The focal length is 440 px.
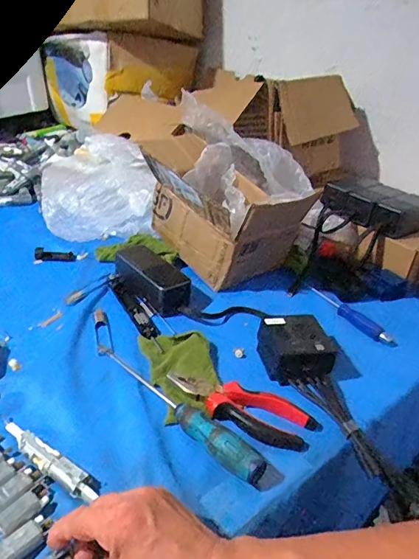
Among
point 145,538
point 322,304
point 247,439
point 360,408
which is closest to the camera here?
point 145,538

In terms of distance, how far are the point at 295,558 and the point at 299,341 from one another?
26.7 cm

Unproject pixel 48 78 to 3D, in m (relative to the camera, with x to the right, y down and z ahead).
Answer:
(-0.447, -0.558, 1.234)

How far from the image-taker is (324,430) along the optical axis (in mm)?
474

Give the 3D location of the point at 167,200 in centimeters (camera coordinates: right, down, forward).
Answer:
(-6.7, -12.6, 70.8)

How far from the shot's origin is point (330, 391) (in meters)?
0.51

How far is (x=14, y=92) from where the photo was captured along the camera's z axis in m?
1.20

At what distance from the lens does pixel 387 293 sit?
2.487 feet

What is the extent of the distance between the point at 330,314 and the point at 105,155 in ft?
1.78

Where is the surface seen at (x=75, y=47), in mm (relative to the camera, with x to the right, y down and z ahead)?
(-346, -600, 1151)

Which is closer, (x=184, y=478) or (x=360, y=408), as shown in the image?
(x=184, y=478)

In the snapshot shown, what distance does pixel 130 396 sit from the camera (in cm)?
48.8

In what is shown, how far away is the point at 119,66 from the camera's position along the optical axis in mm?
1123

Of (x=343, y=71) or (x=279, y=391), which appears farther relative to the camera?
(x=343, y=71)

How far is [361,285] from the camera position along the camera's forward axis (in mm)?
769

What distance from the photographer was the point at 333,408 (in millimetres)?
496

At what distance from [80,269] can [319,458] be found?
450 millimetres

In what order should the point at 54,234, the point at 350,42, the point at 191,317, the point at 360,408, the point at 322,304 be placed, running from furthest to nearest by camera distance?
1. the point at 350,42
2. the point at 54,234
3. the point at 322,304
4. the point at 191,317
5. the point at 360,408

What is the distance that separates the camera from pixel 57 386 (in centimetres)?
49.2

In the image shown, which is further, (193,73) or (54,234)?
(193,73)

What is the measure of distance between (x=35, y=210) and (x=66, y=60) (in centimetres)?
54.8

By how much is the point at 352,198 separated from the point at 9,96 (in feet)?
3.15

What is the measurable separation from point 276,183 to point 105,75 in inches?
26.02
